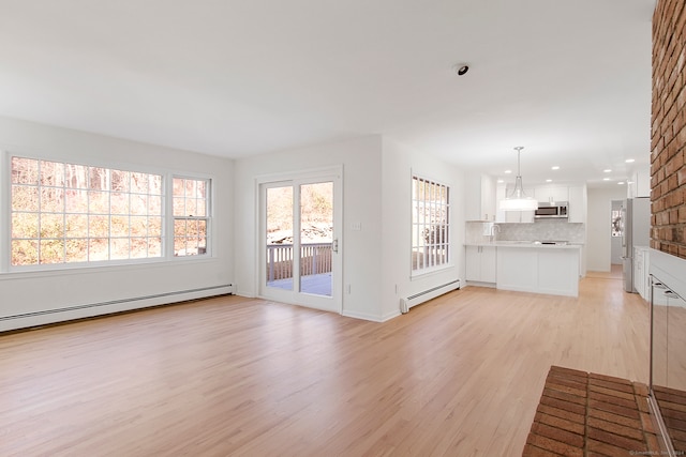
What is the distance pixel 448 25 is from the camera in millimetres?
2168

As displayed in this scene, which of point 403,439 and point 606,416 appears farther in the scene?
point 403,439

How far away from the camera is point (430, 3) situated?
1.96m

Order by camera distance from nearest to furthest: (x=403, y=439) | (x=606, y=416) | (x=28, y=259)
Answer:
(x=606, y=416)
(x=403, y=439)
(x=28, y=259)

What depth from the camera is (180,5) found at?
2006 mm

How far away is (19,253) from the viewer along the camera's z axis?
167 inches

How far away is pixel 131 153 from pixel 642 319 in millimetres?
7467

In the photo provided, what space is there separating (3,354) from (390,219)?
439 centimetres

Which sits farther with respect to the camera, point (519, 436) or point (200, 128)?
point (200, 128)

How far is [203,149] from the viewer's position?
5.66m

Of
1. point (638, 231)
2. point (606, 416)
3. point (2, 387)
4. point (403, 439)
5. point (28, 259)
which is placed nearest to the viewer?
point (606, 416)

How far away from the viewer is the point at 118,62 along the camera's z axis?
2.70 metres

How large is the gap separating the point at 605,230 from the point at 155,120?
37.0 feet

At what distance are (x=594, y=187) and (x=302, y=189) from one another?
350 inches

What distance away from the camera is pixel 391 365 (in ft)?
10.3

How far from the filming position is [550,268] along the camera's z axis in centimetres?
641

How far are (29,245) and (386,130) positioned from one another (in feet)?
15.2

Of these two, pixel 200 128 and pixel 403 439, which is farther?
pixel 200 128

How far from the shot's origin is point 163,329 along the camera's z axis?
13.9 feet

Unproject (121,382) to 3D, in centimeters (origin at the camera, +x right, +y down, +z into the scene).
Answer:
(-175, 122, 280)

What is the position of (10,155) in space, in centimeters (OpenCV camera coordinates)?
(-390, -85, 413)

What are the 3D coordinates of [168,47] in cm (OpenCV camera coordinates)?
(-122, -126, 246)

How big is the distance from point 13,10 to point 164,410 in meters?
2.62
